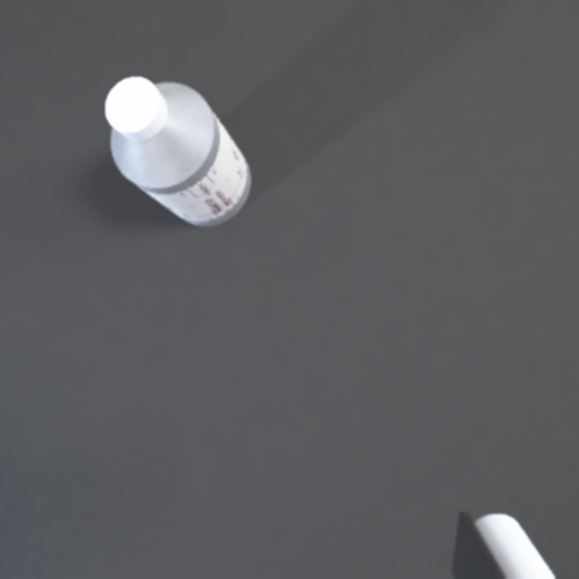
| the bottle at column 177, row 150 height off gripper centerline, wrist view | 4.9 centimeters up |
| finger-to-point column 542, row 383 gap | 35.0 centimeters |
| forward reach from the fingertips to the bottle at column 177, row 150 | 26.2 centimeters |
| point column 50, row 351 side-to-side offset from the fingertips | 12.5 centimeters to the left |
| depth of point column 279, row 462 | 42.8 centimeters |
